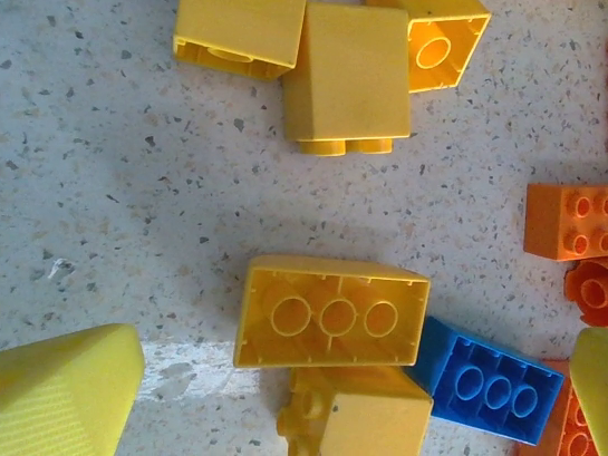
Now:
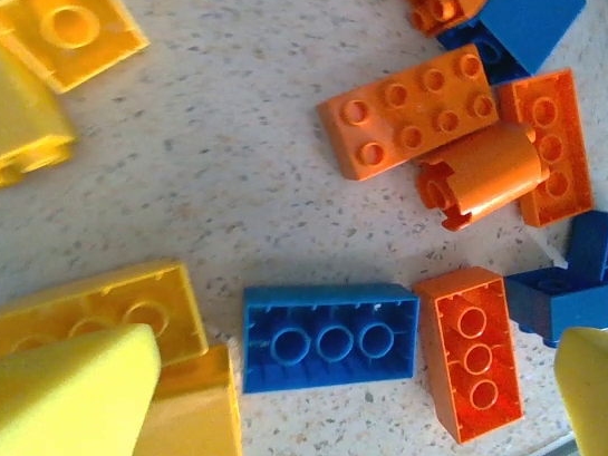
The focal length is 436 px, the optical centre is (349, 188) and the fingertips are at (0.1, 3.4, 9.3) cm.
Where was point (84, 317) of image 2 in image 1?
[337, 296]
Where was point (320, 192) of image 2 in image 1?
[504, 255]
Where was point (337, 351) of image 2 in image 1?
[492, 400]
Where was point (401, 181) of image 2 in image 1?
[557, 269]
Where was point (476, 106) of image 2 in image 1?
out of view
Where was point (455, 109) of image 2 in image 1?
out of view
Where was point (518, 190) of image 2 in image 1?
out of view
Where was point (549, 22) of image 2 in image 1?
out of view
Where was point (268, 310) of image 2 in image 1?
[467, 345]
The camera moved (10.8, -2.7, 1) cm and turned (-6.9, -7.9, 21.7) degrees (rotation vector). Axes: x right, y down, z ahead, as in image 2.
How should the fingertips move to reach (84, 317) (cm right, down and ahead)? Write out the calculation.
In image 1: (337, 296)
Lens distortion: small
Without the rotation = (337, 296) rotated by (6.9, 7.9, -21.7) degrees = (426, 229)
Parallax in x = 426 - 84 = 342 px
Pixels from centre = 426 - 349 = 77 px
Depth = (focal length * move right - pixels from centre * move ahead) / parallax = (436 * 10.8 - 77 * 1) / 342 = (4708.8 - 77) / 342 = 4631.8 / 342 = 13.5 cm
Right of the camera = (x - centre x) * depth / focal length = (84 - 349) * 13.5 / 436 = -8.2 cm
Down from the camera = (y - centre y) * depth / focal length = (317 - 188) * 13.5 / 436 = 4.0 cm
From the fingertips = (right, down, depth) - fingertips = (-8.2, 4.0, 13.5) - (0.1, 3.4, 9.3) = (-8.3, 0.6, 4.2) cm
Between the fingers? no
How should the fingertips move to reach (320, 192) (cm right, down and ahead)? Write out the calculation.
In image 1: (504, 255)
Lens distortion: small
Without the rotation = (504, 255) rotated by (6.9, 7.9, -21.7) degrees = (579, 128)
Parallax in x = 579 - 320 = 259 px
Pixels from centre = 579 - 349 = 230 px
Depth = (focal length * move right - pixels from centre * move ahead) / parallax = (436 * 10.8 - 230 * 1) / 259 = (4708.8 - 230) / 259 = 4478.8 / 259 = 17.3 cm
Right of the camera = (x - centre x) * depth / focal length = (320 - 349) * 17.3 / 436 = -1.2 cm
Down from the camera = (y - centre y) * depth / focal length = (192 - 188) * 17.3 / 436 = 0.2 cm
From the fingertips = (right, down, depth) - fingertips = (-1.2, 0.2, 17.3) - (0.1, 3.4, 9.3) = (-1.3, -3.2, 8.0) cm
Between the fingers? no
